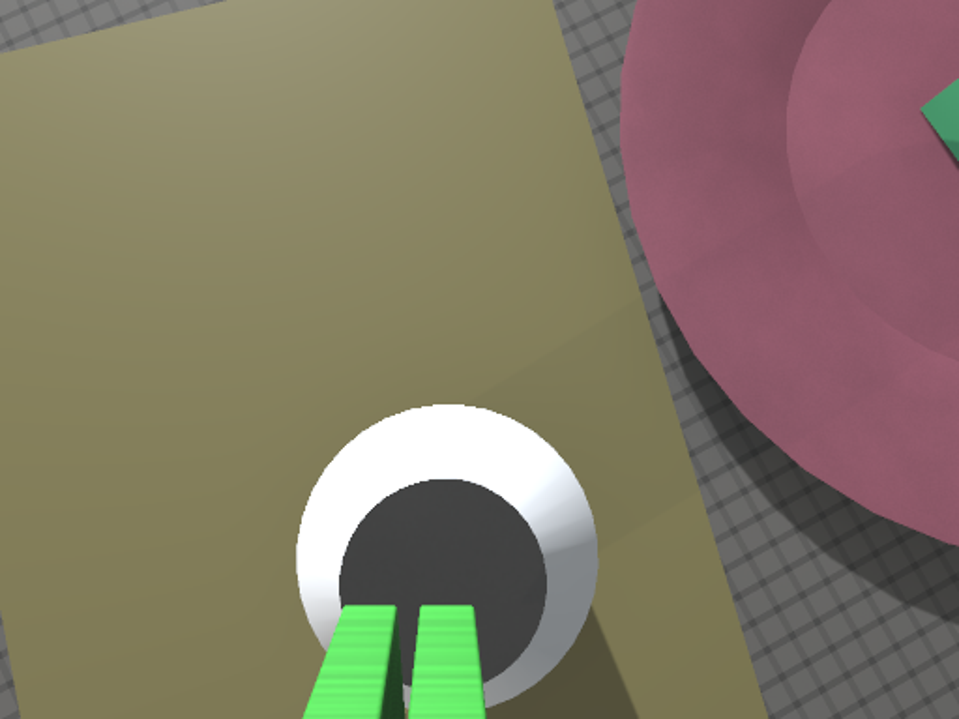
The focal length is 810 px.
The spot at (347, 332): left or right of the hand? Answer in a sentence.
The answer is left.
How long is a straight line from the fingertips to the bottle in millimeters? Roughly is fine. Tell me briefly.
Approximately 23 mm.
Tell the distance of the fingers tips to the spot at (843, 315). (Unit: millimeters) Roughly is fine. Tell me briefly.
198 mm, roughly.
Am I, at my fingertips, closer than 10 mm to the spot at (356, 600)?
No.
